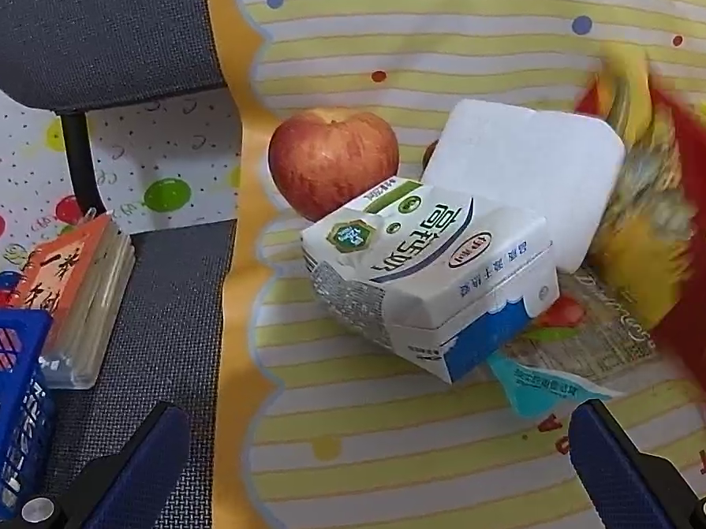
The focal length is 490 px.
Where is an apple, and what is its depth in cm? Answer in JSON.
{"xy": [326, 157], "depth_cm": 26.1}
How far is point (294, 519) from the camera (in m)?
0.173
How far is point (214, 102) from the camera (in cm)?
42.7
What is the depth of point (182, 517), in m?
0.173
